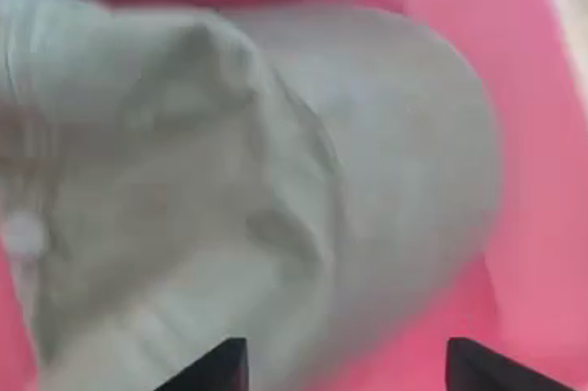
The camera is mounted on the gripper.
Q1. The gripper tips — how far from the tan hat seen at (x=249, y=187)?
(1) 0.241 m (2) 0.133 m (3) 0.073 m (4) 0.438 m
A1. (3)

